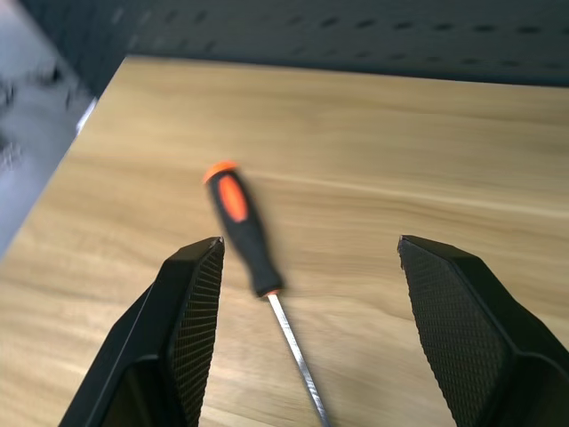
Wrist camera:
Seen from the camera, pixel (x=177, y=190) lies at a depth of 243 mm.
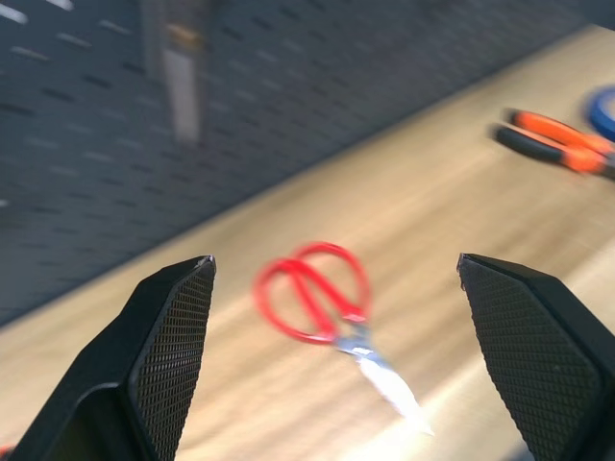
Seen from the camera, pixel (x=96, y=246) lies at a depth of 313 mm.
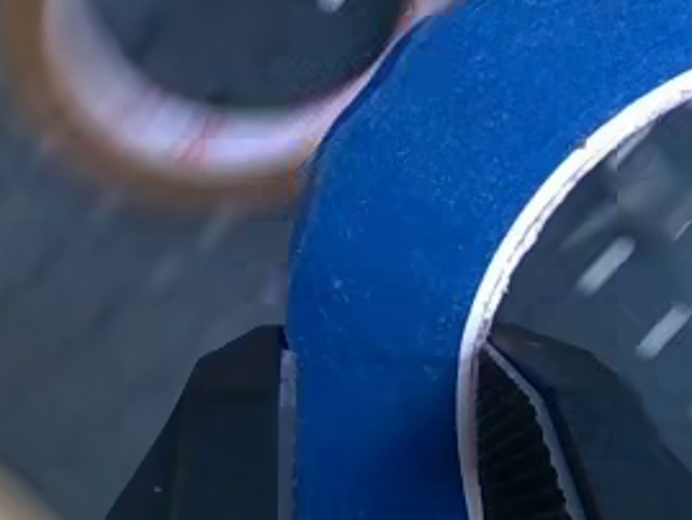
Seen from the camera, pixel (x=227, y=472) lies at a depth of 70 mm.
